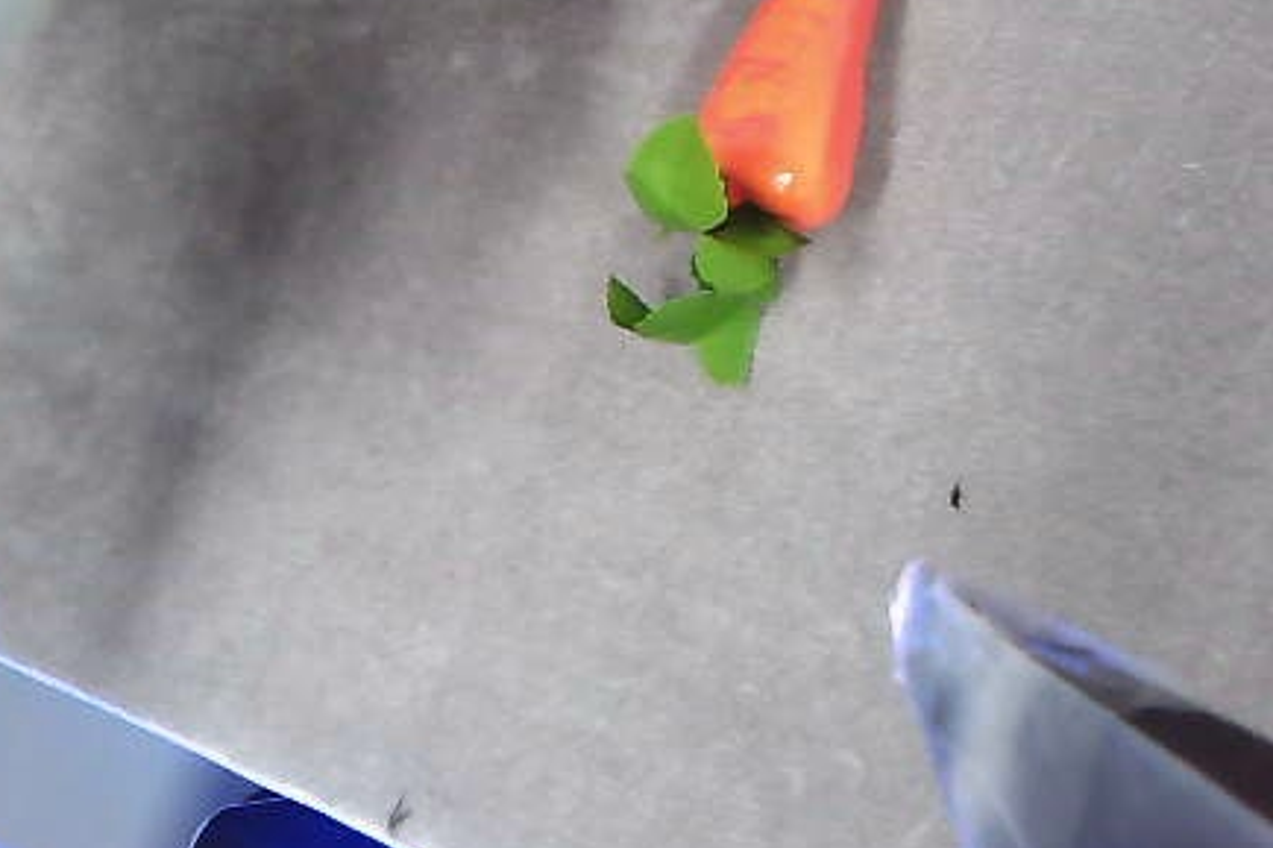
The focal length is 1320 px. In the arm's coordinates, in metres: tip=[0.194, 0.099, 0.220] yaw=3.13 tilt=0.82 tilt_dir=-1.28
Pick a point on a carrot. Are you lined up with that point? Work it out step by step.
Carrot: pixel (819, 30)
Spot straight below the gripper: (714, 786)
Gap right in the picture ≈ 0.045 m
Gap up in the picture ≈ 0.182 m
Picture right, in the arm's axes = (cos(yaw), sin(yaw)) = (cos(3.13), sin(3.13)) = (-1.000, 0.012)
Picture up, in the arm's axes = (-sin(yaw), cos(yaw)) = (-0.012, -1.000)
Move = gap right × picture right + gap up × picture up = 0.045 × (-1.000, 0.012) + 0.182 × (-0.012, -1.000) = (-0.047, -0.181) m
New position = tip + move = (0.194, 0.099) + (-0.047, -0.181) = (0.147, -0.082) m
Distance to move = √((-0.047)² + (-0.181)²) = 0.187 m
Lined up (within 0.02 m)? 0.187 ≥ 0.02, so no
